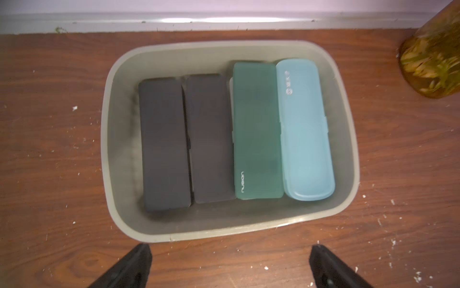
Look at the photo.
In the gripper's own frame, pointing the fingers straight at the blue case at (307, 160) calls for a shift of 12.2 centimetres right and 3.7 centimetres down.
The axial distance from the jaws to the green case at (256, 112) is 18.8 centimetres.
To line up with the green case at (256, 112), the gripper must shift right.
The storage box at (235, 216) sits 15.8 centimetres from the gripper's fingertips.
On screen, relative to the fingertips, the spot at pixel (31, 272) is lower.
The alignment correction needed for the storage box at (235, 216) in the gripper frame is 0.9 centimetres right and 10.6 centimetres down.
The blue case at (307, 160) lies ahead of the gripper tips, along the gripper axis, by 15.7 centimetres.
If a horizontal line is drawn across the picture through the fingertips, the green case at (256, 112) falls above it.
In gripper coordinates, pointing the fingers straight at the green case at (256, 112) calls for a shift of 4.2 centimetres right and 2.5 centimetres up.
